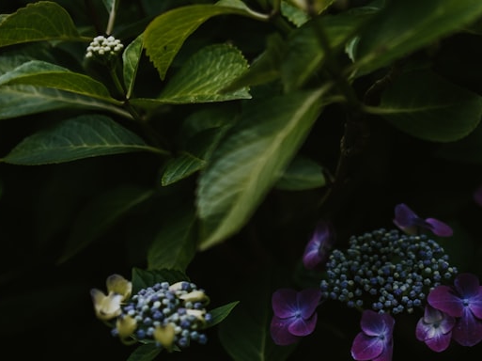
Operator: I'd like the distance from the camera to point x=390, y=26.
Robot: ~55.7 centimeters.
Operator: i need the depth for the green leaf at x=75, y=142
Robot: ~68.8 centimeters.
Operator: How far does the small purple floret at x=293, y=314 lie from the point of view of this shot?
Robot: ~68.0 centimeters.
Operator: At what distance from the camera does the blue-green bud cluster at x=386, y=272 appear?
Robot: ~65.2 centimeters.
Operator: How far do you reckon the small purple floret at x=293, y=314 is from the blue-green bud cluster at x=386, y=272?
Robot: ~6.3 centimeters.
